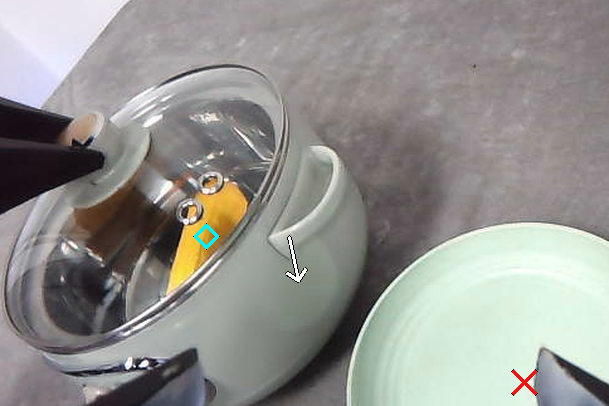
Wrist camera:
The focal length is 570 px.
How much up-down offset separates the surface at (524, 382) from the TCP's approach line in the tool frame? About 12.3 cm down.
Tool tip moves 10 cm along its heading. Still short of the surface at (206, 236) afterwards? yes
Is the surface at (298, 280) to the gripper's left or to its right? Should be left.
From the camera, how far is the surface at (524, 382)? 34.1 cm from the camera.
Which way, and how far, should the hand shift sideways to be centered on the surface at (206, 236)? My estimate is 12.0 cm left.
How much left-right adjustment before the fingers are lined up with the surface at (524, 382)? Probably 9.3 cm right.
